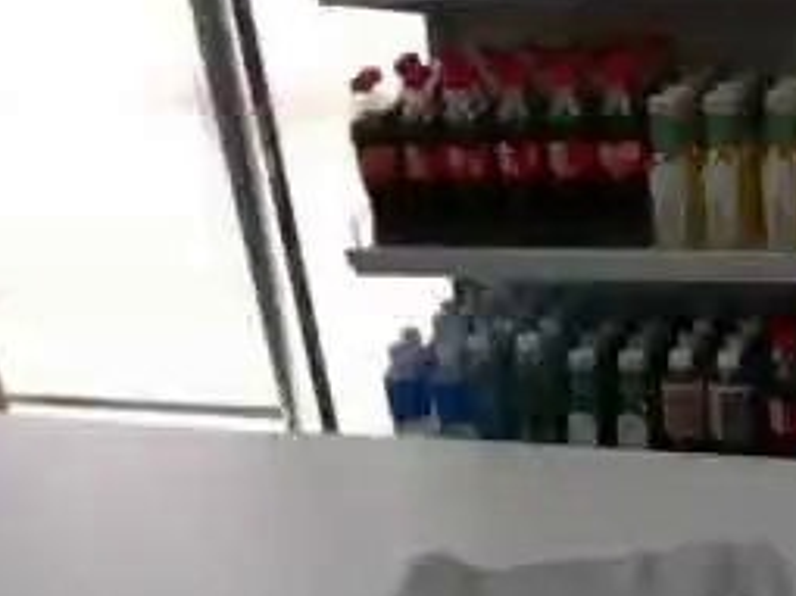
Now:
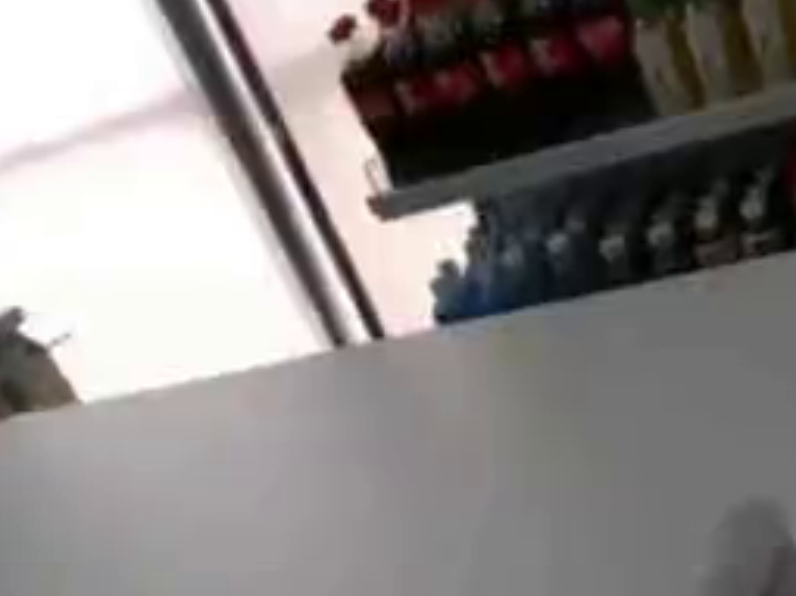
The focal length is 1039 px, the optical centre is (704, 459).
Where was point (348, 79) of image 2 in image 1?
[357, 129]
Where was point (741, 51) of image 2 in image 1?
[753, 207]
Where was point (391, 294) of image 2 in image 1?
[344, 345]
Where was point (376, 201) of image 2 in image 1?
[355, 253]
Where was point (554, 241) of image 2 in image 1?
[524, 337]
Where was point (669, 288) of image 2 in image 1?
[632, 459]
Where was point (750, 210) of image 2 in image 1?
[726, 360]
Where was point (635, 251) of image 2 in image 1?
[603, 369]
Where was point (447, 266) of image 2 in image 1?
[411, 334]
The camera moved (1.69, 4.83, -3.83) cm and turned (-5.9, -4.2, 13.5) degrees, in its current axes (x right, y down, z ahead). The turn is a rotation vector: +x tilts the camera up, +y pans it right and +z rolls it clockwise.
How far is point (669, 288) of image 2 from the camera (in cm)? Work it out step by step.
Same point in image 1: (632, 459)
Lens distortion: small
Corrected for the turn = (632, 459) rotated by (5.9, 4.2, -13.5) degrees = (697, 361)
Shift in y = 361 − 288 = 73 px
Pixels from centre = 361 − 459 = -98 px
Depth = (focal length × move down − pixels from centre × move ahead) ÷ shift = (1039 × 4.83 − (-98) × (-3.83)) ÷ 73 = (5018.37 − 375.34) ÷ 73 = 4643.03 ÷ 73 = 63.6 cm
